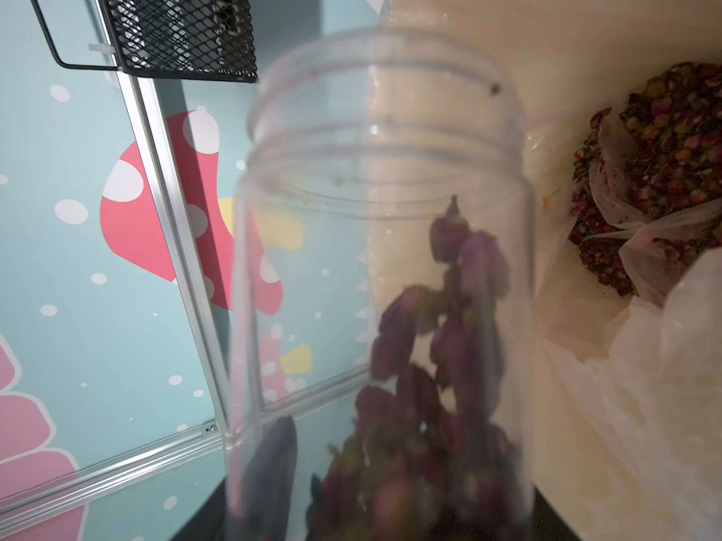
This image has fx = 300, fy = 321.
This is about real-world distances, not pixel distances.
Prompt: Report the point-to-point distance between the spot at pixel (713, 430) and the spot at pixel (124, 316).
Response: Roughly 553 millimetres in a straight line.

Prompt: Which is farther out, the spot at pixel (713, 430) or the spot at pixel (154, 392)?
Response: The spot at pixel (154, 392), I'd say.

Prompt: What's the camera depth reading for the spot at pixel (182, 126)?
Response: 368 millimetres, roughly.

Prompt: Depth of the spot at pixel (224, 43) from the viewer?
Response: It's about 209 millimetres away.

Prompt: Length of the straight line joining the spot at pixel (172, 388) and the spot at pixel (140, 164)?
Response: About 336 millimetres.

